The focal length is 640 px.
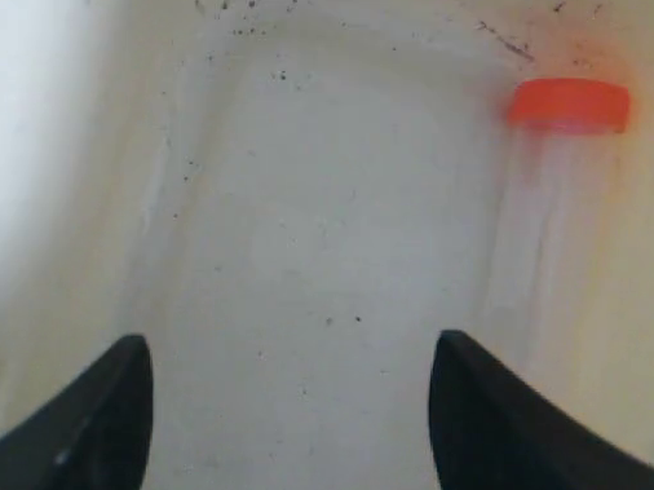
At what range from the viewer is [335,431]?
22.4cm

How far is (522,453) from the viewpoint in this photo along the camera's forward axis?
0.088m

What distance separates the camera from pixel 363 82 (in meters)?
0.219

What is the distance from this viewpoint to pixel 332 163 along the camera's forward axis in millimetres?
219

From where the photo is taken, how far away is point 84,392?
0.308 feet

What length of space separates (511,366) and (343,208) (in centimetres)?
8.4

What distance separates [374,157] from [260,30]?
5.8cm

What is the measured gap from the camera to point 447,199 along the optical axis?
0.743ft

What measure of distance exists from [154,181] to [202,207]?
1.8cm

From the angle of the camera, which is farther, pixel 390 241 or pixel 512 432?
pixel 390 241

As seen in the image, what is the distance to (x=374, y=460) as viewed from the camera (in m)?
0.227

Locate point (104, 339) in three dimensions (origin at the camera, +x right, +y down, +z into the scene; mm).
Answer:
(-72, 31, 206)

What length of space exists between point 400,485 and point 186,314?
3.74 inches

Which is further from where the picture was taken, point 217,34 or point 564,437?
point 217,34

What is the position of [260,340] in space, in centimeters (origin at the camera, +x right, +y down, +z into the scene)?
(-2.3, 3.2, 21.8)

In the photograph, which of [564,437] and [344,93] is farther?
[344,93]

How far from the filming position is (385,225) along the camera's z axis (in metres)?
0.223

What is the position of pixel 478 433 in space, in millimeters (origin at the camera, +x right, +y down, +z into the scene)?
(24, 29, 103)

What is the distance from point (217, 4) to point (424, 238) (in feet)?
0.349

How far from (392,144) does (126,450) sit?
148mm

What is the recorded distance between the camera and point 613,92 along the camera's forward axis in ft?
0.701
